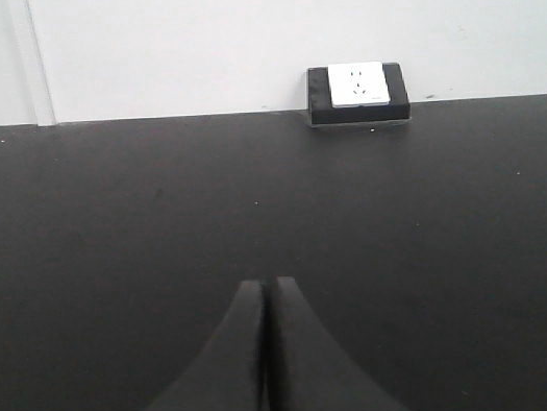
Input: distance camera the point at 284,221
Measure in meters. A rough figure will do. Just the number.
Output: 0.50
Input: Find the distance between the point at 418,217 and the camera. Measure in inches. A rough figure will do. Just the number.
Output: 19
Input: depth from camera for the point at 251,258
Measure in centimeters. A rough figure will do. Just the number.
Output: 44
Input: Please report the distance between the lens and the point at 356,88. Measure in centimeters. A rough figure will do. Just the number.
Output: 77
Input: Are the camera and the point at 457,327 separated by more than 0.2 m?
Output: Yes
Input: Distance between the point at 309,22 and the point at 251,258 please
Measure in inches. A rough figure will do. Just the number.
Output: 19
